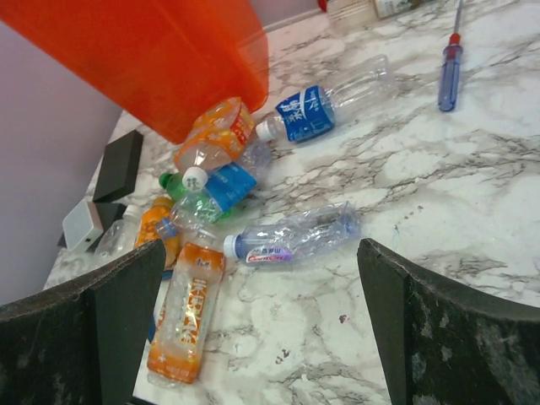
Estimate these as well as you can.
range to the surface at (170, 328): 42.3 centimetres
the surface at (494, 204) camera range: 34.4 centimetres
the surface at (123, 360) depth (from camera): 11.0 centimetres
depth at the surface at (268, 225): 44.4 centimetres
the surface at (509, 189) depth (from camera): 34.3 centimetres
